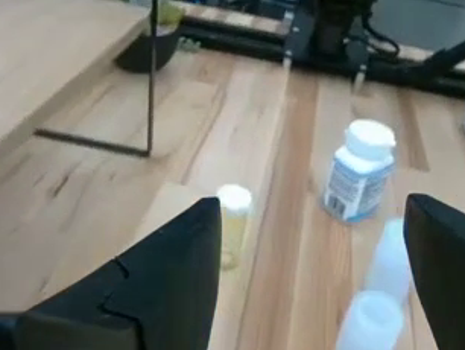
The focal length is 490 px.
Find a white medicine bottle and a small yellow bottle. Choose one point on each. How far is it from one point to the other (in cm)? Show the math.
White medicine bottle: at (362, 166), depth: about 41.5 cm
Small yellow bottle: at (234, 195), depth: about 35.4 cm
Gap across the image: about 10.5 cm
Depth gap = 41.5 - 35.4 = 6.1 cm
Total distance = sqrt(gap across the image^2 + depth gap^2) = sqrt(10.5^2 + 6.1^2) = 12.1 cm
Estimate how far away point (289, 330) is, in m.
0.336
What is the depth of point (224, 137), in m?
0.534
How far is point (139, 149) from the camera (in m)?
0.491
